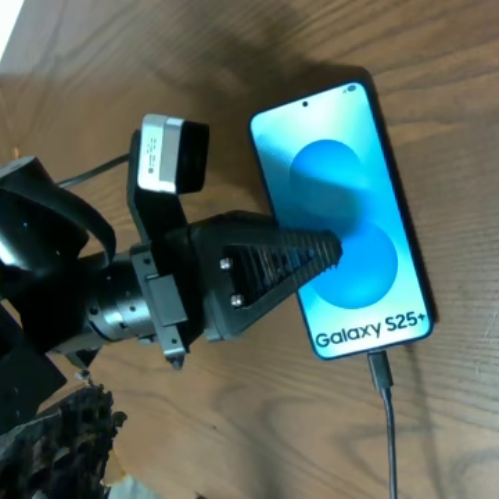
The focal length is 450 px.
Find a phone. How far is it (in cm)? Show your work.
Position in the image: (322, 144)
Endpoints: (308, 97), (378, 348)
Apparent span = sqrt((378 - 308)^2 + (348 - 97)^2) = 261 px
Real span ≈ 16.0 cm
Distance from the camera = focal length * real span / apparent span = 450 * 16.0 / 261 = 27.6 cm
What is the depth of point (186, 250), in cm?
24.4
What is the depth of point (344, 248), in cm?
27.6
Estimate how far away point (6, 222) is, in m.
0.240
